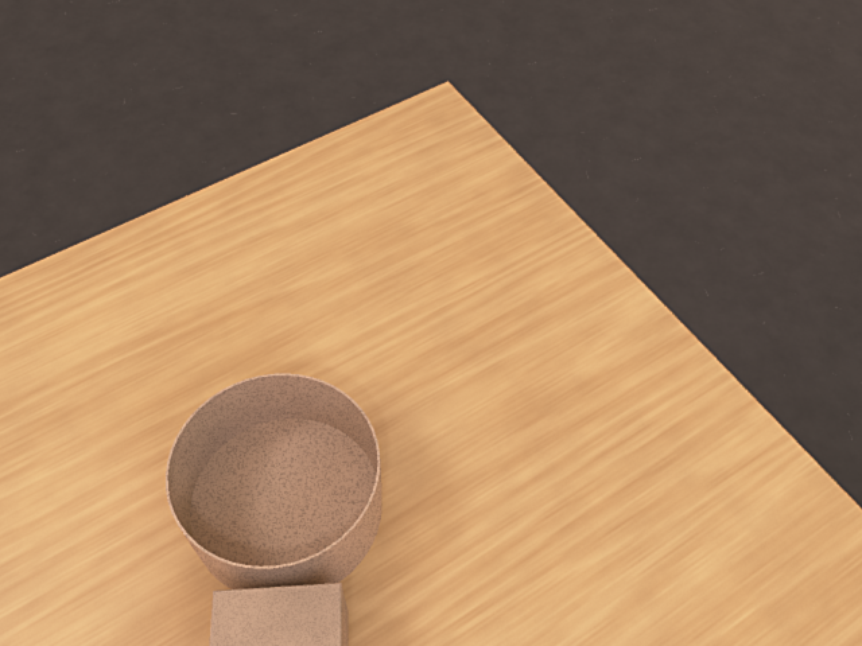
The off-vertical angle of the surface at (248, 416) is 1°.
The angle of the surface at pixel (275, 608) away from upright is 90°.
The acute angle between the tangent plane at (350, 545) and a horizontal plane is 89°.
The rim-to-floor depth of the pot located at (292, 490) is 5.5 centimeters.
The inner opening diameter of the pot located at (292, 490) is 12.1 centimeters.
